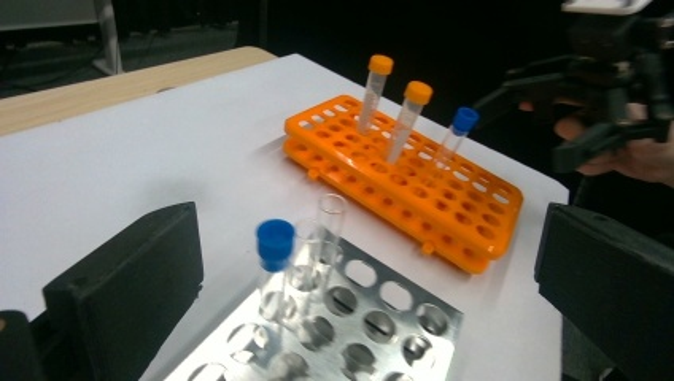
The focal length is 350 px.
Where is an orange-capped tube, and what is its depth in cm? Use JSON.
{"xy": [417, 91], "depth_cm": 28.9}
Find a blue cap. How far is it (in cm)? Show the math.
Pixel: (274, 230)
Edges: (275, 219), (275, 270)
Apparent size = 270 - 219 = 51 px
Physical size ≈ 2.2 cm
Distance from the camera = focal length × physical size / apparent size = 350 × 2.2 / 51 = 15.1 cm
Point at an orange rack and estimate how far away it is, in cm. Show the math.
Pixel: (455, 208)
Edges: (289, 119), (510, 241)
Apparent size = √((510 - 289)² + (241 - 119)²) = 252 px
Physical size ≈ 24.0 cm
Distance from the camera = focal length × physical size / apparent size = 350 × 24.0 / 252 = 33.3 cm
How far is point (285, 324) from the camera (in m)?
0.166
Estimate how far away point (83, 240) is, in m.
0.252
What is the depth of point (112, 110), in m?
0.375
